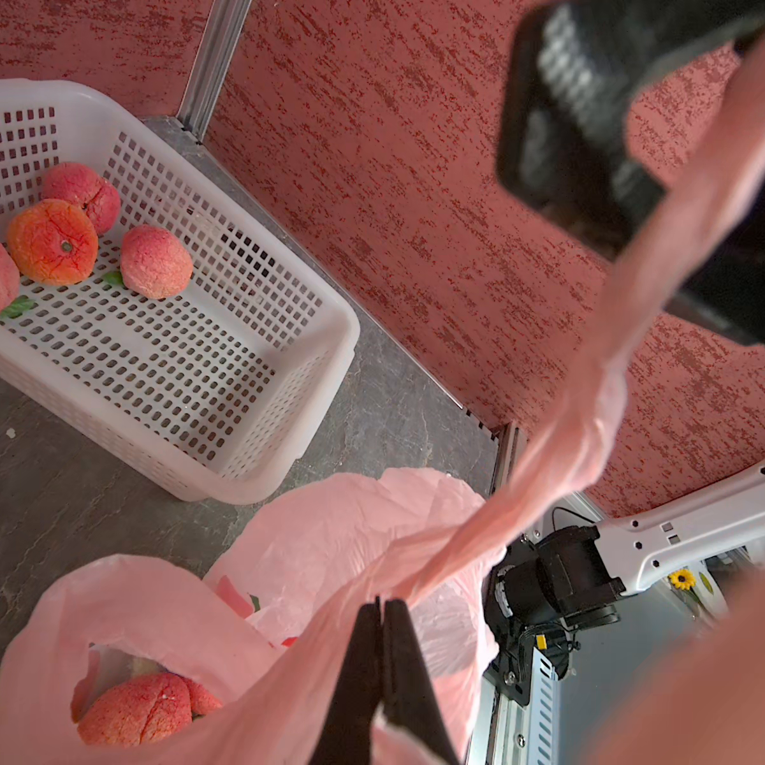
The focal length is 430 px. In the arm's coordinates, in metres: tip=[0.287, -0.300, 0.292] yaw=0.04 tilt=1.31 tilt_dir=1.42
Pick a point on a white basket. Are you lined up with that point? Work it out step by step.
White basket: pixel (197, 380)
Spot straight below the gripper: (115, 759)
Gap right in the picture ≈ -0.034 m (measured in the arm's xy plane; from this camera angle, the point appears right of the landing spot)
Gap up in the picture ≈ 0.272 m
Picture right, in the arm's axes = (cos(yaw), sin(yaw)) = (cos(0.04), sin(0.04)) = (0.999, 0.040)
Picture up, in the arm's axes = (-sin(yaw), cos(yaw)) = (-0.040, 0.999)
Move = gap right × picture right + gap up × picture up = -0.034 × (0.999, 0.040) + 0.272 × (-0.040, 0.999) = (-0.045, 0.270) m
Goal = tip + move = (0.287, -0.300) + (-0.045, 0.270) = (0.242, -0.030) m
Length of the move = √((-0.045)² + 0.270²) = 0.274 m
Lined up (within 0.02 m)? 0.274 ≥ 0.02, so no
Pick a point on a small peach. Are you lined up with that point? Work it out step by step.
Small peach: pixel (53, 240)
Spot straight below the gripper: (115, 759)
Gap right in the picture ≈ -0.179 m
Gap up in the picture ≈ 0.294 m
Picture right, in the arm's axes = (cos(yaw), sin(yaw)) = (cos(0.04), sin(0.04)) = (0.999, 0.040)
Picture up, in the arm's axes = (-sin(yaw), cos(yaw)) = (-0.040, 0.999)
Move = gap right × picture right + gap up × picture up = -0.179 × (0.999, 0.040) + 0.294 × (-0.040, 0.999) = (-0.191, 0.287) m
Goal = tip + move = (0.287, -0.300) + (-0.191, 0.287) = (0.096, -0.013) m
Length of the move = √((-0.191)² + 0.287²) = 0.345 m
Lined up (within 0.02 m)? 0.345 ≥ 0.02, so no
